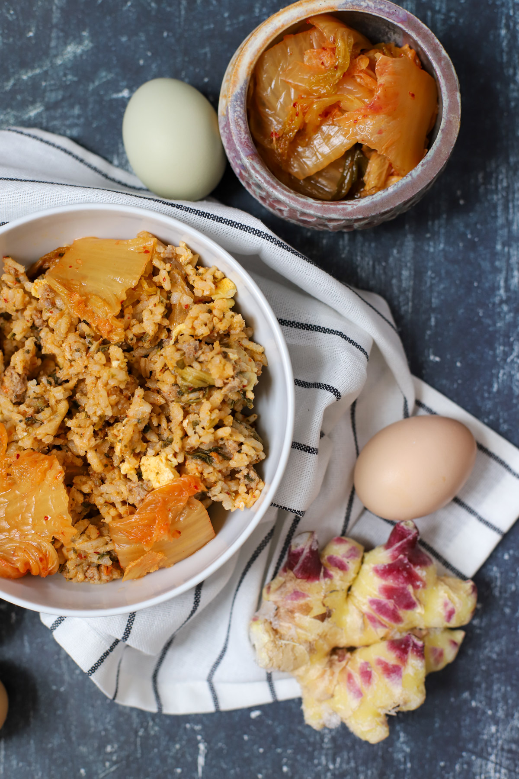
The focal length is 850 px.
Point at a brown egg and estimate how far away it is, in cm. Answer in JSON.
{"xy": [414, 466], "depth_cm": 37.3}
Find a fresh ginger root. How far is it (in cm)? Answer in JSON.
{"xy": [361, 627], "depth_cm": 39.4}
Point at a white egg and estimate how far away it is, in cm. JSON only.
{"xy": [174, 140], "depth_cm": 36.5}
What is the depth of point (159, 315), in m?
0.319
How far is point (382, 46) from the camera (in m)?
0.356
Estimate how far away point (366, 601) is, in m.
0.393
